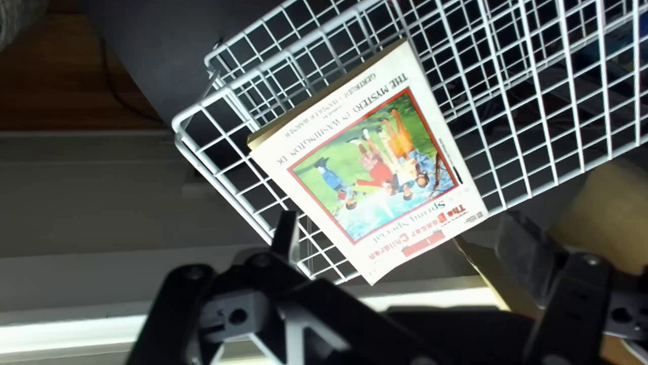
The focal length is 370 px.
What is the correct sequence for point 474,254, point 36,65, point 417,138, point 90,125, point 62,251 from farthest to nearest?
point 90,125 → point 36,65 → point 62,251 → point 474,254 → point 417,138

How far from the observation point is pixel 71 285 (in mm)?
538

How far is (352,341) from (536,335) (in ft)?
0.12

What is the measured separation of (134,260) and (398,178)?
0.48m

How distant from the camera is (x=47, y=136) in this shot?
44.32 inches

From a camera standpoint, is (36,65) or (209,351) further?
(36,65)

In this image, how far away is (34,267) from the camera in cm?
57.3

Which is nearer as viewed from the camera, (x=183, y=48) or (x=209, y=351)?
(x=209, y=351)

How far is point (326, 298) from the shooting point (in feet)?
0.30

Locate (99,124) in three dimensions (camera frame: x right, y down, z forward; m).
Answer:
(-0.703, -0.182, 1.150)

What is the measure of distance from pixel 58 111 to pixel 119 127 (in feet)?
0.55

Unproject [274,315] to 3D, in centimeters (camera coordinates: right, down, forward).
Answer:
(-1.6, 4.1, 11.6)

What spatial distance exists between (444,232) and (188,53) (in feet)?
1.64

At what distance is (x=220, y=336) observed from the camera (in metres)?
0.11

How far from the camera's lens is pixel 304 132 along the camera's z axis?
27.0 cm

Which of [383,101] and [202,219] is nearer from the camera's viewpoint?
[383,101]

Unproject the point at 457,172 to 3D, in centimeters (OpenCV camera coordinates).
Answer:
(11.0, -1.0, 31.3)

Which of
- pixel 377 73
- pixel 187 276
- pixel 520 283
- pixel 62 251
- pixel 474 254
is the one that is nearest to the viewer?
pixel 187 276

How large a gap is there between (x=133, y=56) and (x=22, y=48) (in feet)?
2.18

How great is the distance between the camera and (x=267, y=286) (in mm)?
103

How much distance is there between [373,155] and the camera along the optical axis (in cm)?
29.2

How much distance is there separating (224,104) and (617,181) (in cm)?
61.3

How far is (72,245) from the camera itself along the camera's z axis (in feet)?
2.37
